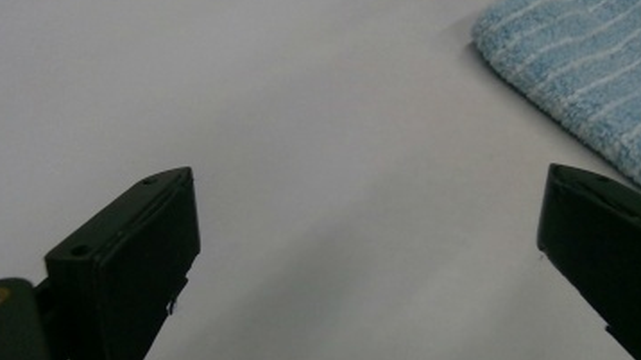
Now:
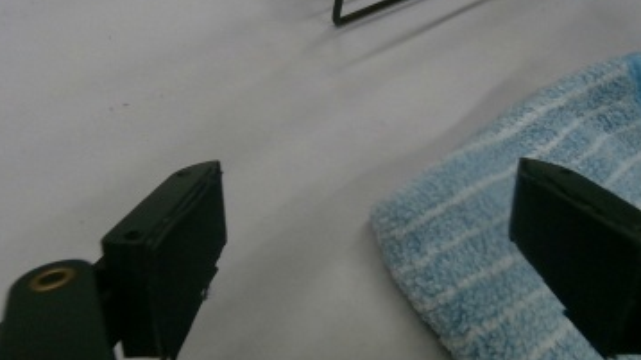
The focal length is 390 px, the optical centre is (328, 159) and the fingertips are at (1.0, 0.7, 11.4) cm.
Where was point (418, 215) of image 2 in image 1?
[505, 16]
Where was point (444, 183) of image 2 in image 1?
out of view
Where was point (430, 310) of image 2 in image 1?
[520, 72]
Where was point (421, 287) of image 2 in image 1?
[512, 58]
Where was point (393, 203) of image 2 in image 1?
[489, 9]
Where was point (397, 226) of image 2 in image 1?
[493, 22]
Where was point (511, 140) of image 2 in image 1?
out of view
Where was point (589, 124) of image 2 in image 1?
out of view
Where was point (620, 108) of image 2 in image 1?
out of view
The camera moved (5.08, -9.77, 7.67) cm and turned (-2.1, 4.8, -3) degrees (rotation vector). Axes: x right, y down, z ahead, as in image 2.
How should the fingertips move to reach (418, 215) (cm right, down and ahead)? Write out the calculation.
In image 1: (505, 16)
Lens distortion: small
Corrected for the turn = (505, 16) rotated by (2.1, -4.8, 3) degrees = (476, 13)
Parallax in y = 13 − 215 = -202 px
Pixels from centre = 13 − 159 = -146 px
Depth = (focal length × move down − pixels from centre × move ahead) ÷ parallax = (390 × (-9.77) − (-146) × 7.67) ÷ (-202) = (-3810.3 − (-1119.82)) ÷ (-202) = -2690.48 ÷ (-202) = 13.3 cm
Right of the camera = (x − centre x) × depth ÷ focal length = (418 − 328) × 13.3 ÷ 390 = 3.1 cm
Down from the camera = (y − centre y) × depth ÷ focal length = (215 − 159) × 13.3 ÷ 390 = 1.9 cm
Offset = (right, down, depth) − fingertips = (3.1, 1.9, 13.3) − (1.0, 0.7, 11.4) = (2.1, 1.2, 1.9) cm
Between the fingers? no
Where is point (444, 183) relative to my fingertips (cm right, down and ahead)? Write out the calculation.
In image 1: out of view, so can't triangulate
Depth ≈ 14.7 cm
Right of the camera = (x − centre x) × depth ÷ focal length = (444 − 328) × 14.7 ÷ 390 = 4.4 cm
Down from the camera = (y − centre y) × depth ÷ focal length = (183 − 159) × 14.7 ÷ 390 = 0.9 cm
Offset = (right, down, depth) − fingertips = (4.4, 0.9, 14.7) − (1.0, 0.7, 11.4) = (3.4, 0.2, 3.3) cm
Between the fingers? no
